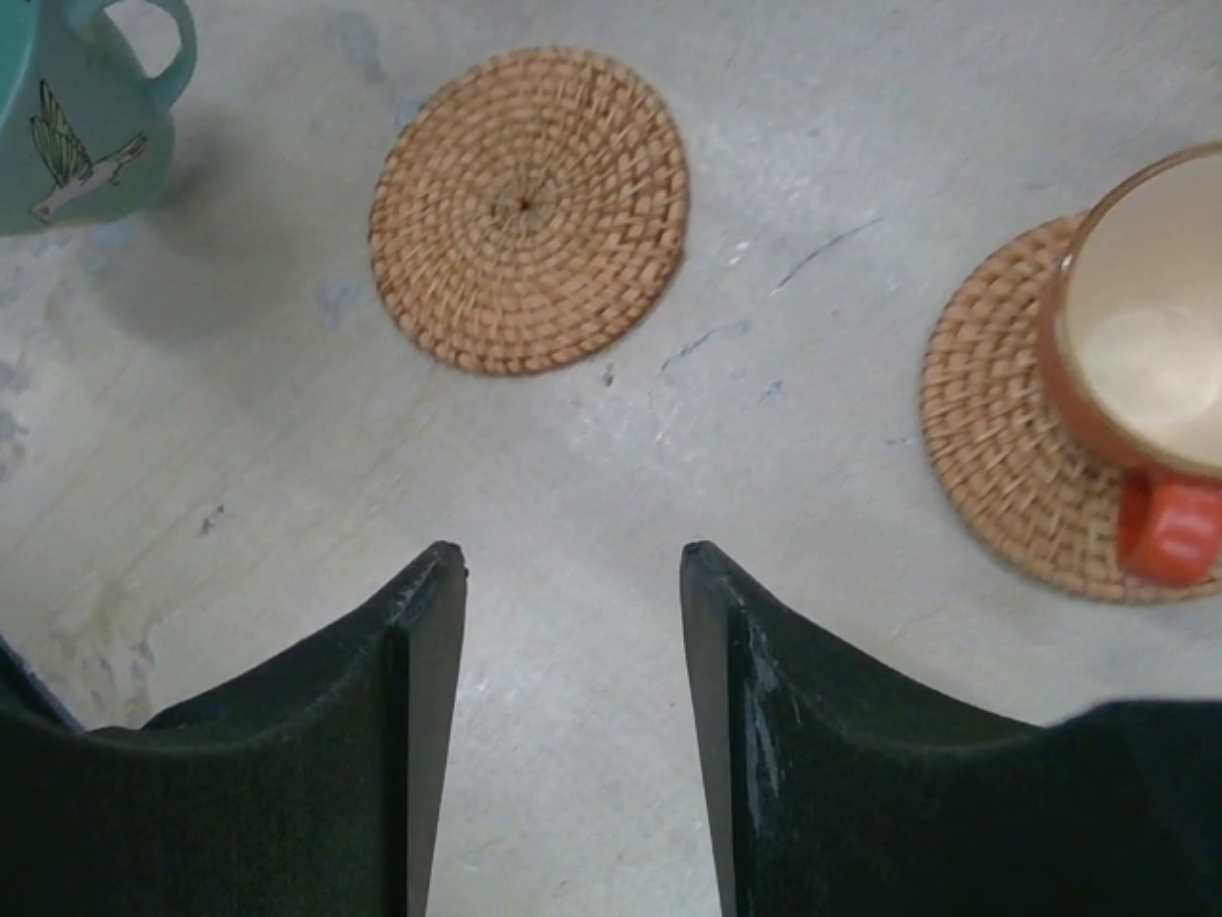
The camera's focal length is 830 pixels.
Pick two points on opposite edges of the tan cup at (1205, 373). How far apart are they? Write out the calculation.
Physical span ≈ 8.0 cm
Edge pixels: (1205, 146), (1205, 574)
Apparent span = 574 − 146 = 428 px
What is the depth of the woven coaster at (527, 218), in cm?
27.1
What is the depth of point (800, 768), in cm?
7.1
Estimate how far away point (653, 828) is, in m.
0.232
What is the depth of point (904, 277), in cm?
22.8
